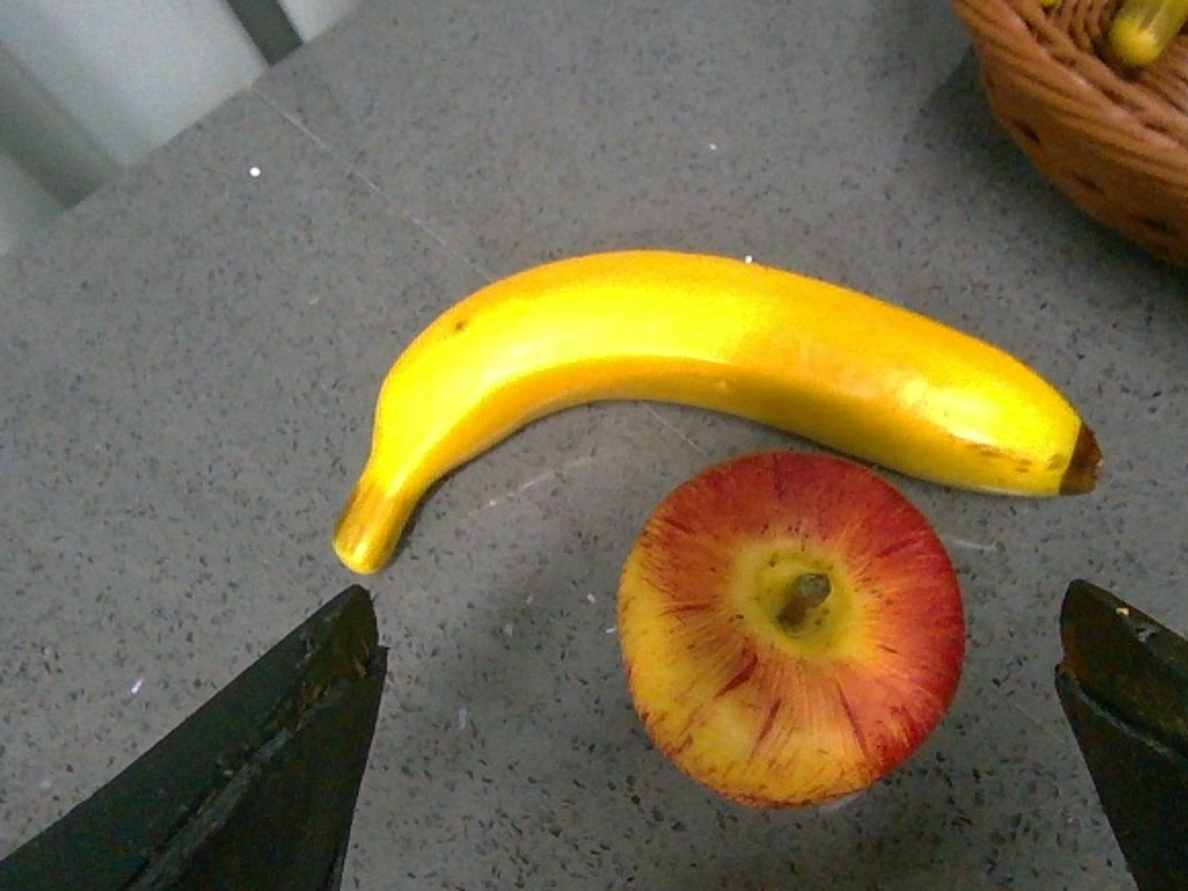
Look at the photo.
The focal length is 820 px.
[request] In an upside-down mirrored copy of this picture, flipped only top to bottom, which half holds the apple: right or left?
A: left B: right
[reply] B
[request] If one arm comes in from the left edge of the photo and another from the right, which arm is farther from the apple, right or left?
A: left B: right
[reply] A
